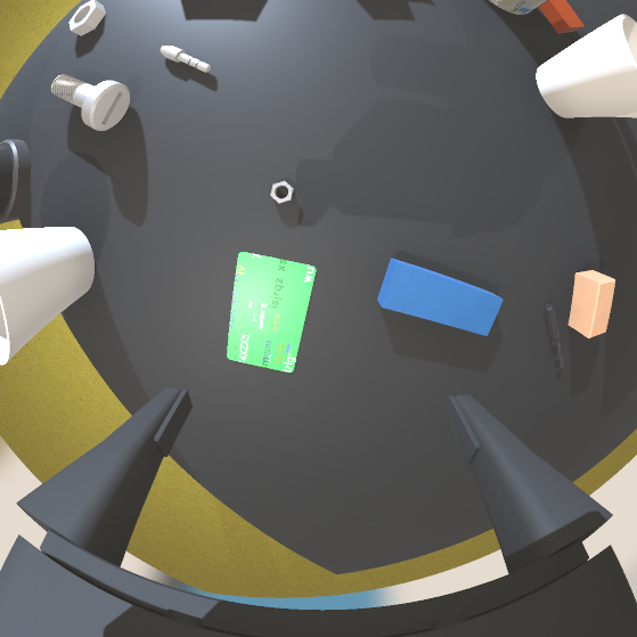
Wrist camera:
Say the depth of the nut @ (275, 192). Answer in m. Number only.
0.161
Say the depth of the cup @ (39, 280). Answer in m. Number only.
0.116
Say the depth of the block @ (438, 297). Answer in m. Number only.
0.177
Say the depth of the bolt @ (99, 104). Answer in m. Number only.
0.105
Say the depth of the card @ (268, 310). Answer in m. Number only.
0.197
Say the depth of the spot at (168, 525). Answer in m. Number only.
1.734
